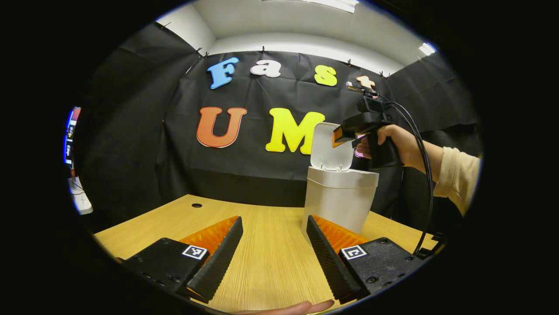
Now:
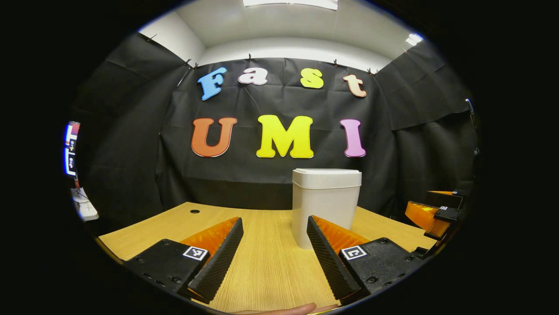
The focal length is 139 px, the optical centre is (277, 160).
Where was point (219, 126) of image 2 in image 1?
[227, 116]
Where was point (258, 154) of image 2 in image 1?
[267, 147]
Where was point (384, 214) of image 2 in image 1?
[386, 216]
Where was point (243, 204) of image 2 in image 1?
[249, 199]
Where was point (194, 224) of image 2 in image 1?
[195, 219]
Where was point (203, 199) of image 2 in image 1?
[206, 192]
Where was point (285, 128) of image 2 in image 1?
[297, 123]
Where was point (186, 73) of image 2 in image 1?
[196, 61]
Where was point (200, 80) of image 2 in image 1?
[210, 69]
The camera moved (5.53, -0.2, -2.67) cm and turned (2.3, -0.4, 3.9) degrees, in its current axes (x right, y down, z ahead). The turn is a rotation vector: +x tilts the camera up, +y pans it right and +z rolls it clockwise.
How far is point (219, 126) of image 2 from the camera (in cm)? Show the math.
Match in image 1: (227, 116)
Lens distortion: too large to triangulate
Depth ≈ 78.6 cm
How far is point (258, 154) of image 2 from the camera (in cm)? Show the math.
Match in image 1: (267, 147)
Lens distortion: small
Corrected for the turn = (267, 147) rotated by (-2.3, 0.4, -3.9) degrees = (267, 153)
Shift in x = 267 - 258 = 9 px, too small to triangulate
Depth ≈ 79.8 cm
